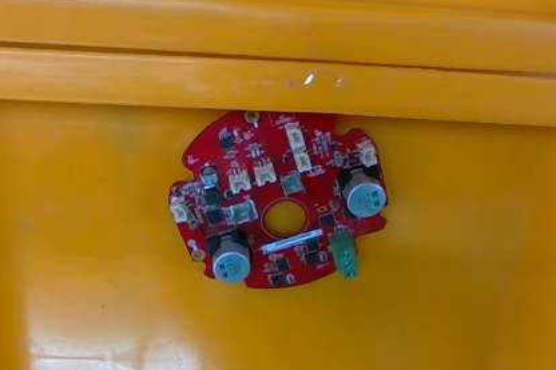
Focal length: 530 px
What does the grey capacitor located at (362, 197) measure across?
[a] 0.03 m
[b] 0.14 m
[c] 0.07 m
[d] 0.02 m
d
